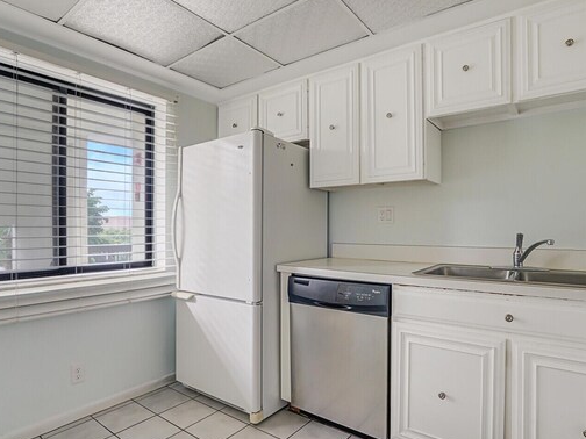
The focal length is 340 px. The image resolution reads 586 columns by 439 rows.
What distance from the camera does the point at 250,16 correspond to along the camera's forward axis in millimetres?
1836

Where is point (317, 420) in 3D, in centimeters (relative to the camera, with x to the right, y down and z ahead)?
(15, 120, 202)

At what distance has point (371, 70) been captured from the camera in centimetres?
213

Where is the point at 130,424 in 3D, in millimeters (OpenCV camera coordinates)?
(-953, 1209, 2017)

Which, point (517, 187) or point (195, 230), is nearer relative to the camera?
point (517, 187)

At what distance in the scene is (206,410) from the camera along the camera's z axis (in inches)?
85.5

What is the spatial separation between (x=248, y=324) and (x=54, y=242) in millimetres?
1257

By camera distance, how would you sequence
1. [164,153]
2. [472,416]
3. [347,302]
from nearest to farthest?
1. [472,416]
2. [347,302]
3. [164,153]

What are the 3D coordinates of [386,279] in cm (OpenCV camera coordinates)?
(47, 30, 170)

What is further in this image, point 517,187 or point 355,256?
point 355,256

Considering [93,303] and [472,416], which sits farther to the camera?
[93,303]

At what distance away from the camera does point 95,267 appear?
89.8 inches

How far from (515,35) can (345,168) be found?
1089 mm

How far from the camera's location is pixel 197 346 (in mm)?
2292

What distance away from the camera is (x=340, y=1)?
1704 mm

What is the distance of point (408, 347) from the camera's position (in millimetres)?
1637

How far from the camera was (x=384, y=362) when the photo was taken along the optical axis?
5.58 ft

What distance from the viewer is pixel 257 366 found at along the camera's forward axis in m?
1.99

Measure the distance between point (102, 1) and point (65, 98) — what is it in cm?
71

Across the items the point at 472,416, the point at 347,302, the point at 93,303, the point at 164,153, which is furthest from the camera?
the point at 164,153

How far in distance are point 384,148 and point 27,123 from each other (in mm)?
2046

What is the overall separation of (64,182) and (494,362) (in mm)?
2494

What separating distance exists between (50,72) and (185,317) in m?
1.73
